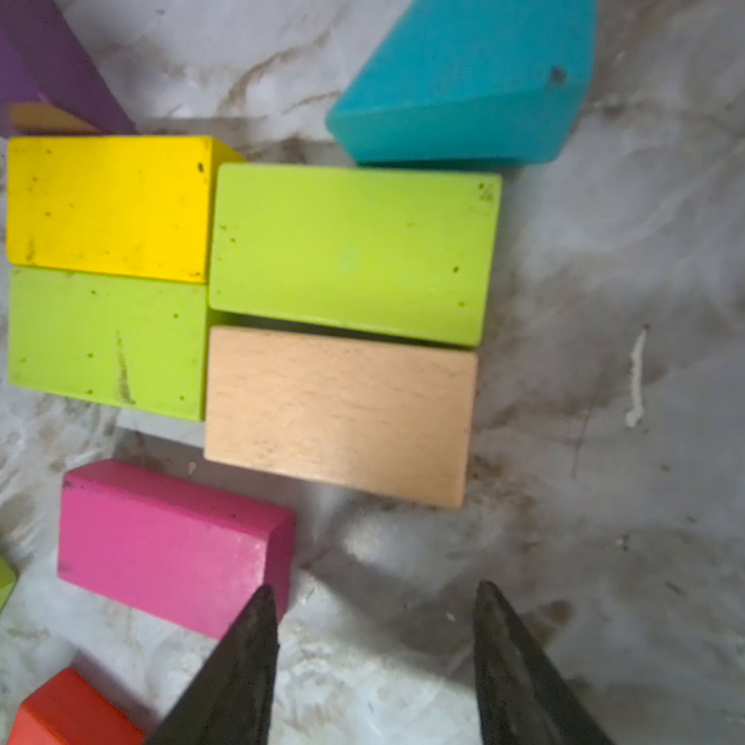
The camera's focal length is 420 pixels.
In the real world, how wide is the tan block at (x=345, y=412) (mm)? 29 mm or so.
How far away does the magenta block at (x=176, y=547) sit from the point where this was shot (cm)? I'd say 9.8 cm.
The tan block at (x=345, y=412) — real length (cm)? Probably 5.8 cm.
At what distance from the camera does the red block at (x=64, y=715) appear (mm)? About 120 mm.
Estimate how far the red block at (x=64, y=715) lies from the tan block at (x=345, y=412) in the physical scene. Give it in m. Straight line: 0.123 m.
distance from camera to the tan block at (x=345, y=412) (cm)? The camera is 8.7 cm from the tan block at (x=345, y=412).
